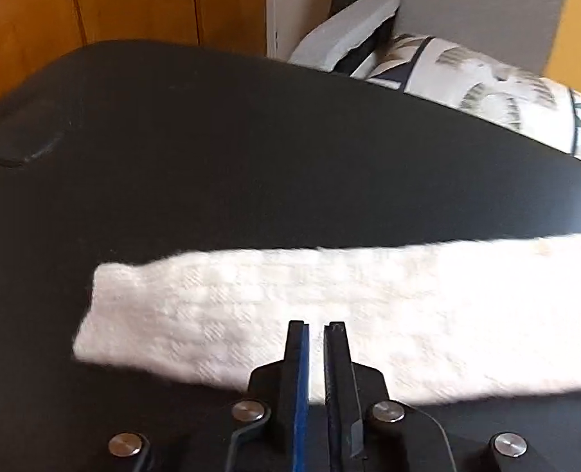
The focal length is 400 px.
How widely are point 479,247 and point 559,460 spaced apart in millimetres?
162

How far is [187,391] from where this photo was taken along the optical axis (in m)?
0.210

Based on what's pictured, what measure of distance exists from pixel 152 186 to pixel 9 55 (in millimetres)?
546

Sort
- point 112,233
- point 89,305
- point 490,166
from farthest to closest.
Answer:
point 490,166 → point 112,233 → point 89,305

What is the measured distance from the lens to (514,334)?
0.219m

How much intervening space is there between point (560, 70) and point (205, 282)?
88.5cm

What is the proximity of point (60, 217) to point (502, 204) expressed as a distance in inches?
15.18

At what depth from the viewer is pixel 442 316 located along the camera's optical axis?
23.2 cm

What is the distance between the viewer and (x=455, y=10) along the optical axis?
29.09 inches

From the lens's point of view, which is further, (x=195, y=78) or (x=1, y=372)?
(x=195, y=78)

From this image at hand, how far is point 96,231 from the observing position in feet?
0.948

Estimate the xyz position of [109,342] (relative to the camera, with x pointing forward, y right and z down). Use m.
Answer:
(0.227, -0.116, 0.068)

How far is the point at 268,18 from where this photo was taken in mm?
1306

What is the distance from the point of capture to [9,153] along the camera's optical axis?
36.5 centimetres

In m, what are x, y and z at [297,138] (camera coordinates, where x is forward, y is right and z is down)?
(0.363, 0.007, -0.091)

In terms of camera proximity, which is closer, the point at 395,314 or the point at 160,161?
the point at 395,314

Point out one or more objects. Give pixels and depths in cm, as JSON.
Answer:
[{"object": "sleeve", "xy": [313, 303], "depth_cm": 24.4}, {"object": "black table", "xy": [198, 162], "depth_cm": 34.2}]

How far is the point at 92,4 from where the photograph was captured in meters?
0.659
